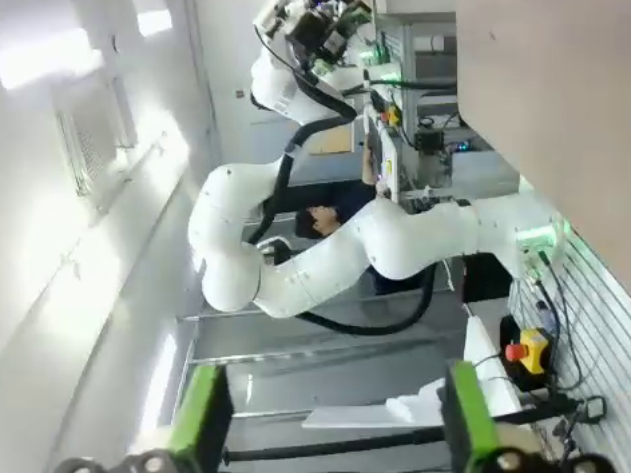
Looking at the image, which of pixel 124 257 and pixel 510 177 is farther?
pixel 124 257

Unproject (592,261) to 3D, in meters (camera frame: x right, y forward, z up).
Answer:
(0.491, 0.754, -0.042)

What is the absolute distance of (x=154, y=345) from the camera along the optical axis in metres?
3.616

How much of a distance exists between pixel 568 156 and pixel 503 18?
287 millimetres

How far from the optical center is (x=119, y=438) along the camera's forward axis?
2720 millimetres

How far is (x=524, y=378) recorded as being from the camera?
0.979 m

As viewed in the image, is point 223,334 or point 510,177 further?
point 223,334

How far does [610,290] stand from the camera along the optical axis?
0.705 meters

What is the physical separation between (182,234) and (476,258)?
332.6 cm

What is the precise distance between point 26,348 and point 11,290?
27.9 cm

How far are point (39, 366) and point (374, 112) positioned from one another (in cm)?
231.9

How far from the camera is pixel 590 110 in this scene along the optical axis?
0.501m

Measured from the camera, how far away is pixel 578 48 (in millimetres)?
498

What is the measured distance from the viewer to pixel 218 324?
434.1 cm

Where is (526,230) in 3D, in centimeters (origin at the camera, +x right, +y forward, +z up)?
(41.6, 88.8, 1.3)

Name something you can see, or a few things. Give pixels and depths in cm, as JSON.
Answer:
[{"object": "red button", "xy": [514, 353], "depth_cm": 96.8}]

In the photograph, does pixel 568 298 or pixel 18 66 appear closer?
pixel 568 298

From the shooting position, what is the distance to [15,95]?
2.051 meters
